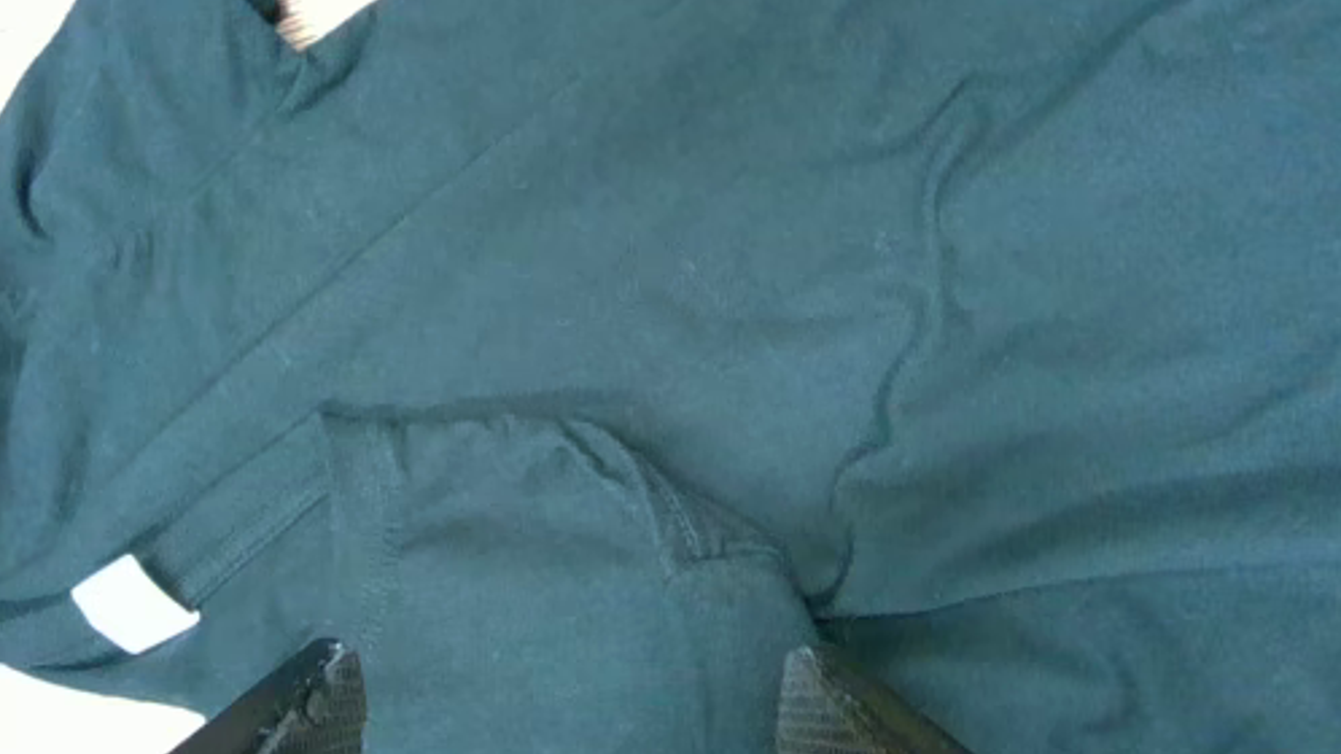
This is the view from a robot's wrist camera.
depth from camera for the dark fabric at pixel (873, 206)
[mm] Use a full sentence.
In this image, the depth of the dark fabric at pixel (873, 206) is roughly 287 mm.

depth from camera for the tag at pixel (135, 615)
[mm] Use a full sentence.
In this image, the depth of the tag at pixel (135, 615) is roughly 319 mm.

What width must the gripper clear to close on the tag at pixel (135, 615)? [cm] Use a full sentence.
Measured across, the tag at pixel (135, 615) comes to 3.7 cm.

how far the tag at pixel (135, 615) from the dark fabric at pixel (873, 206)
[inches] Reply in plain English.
Straight-line distance, the tag at pixel (135, 615) to the dark fabric at pixel (873, 206): 11.7 in.

